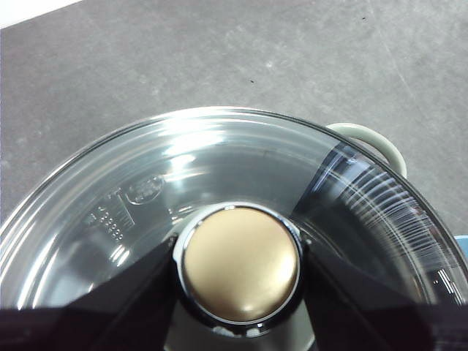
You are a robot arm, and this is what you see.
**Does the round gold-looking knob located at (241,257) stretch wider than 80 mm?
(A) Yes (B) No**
(B) No

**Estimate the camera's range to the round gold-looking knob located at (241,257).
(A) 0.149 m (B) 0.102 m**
(B) 0.102 m

